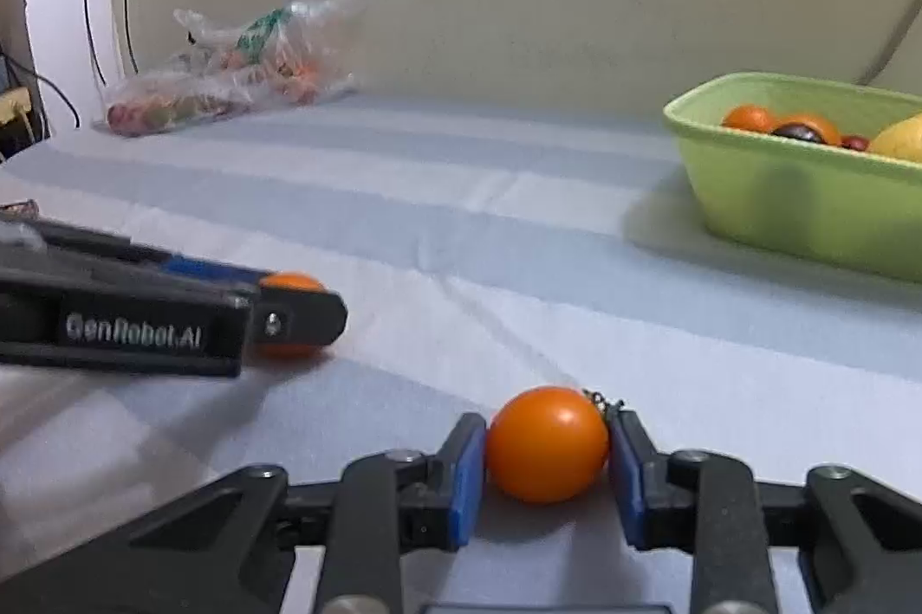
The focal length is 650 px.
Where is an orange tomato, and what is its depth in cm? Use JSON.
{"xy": [548, 441], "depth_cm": 13.5}
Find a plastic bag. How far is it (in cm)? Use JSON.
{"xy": [282, 58], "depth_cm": 58.7}
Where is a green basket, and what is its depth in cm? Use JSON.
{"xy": [879, 215], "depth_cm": 23.6}
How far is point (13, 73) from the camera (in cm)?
64.1
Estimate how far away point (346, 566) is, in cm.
6.6
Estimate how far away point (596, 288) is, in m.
0.26
